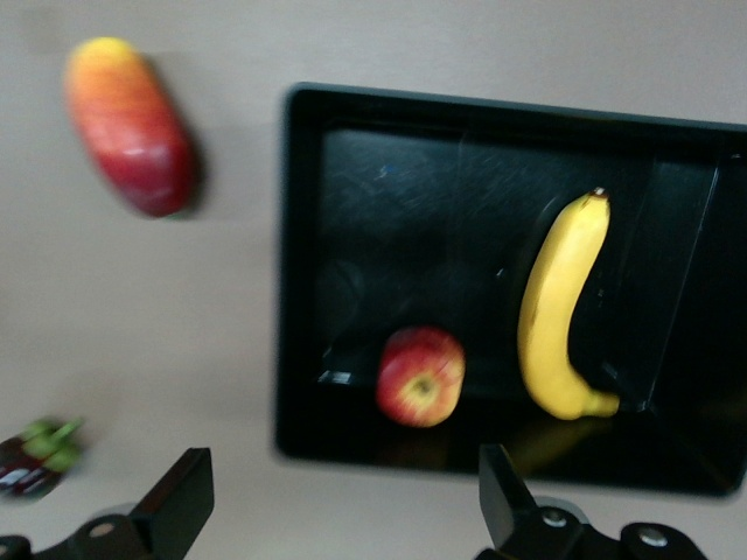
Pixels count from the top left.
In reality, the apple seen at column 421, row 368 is 61 millimeters wide.
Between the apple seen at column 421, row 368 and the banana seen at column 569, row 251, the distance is 137 millimeters.
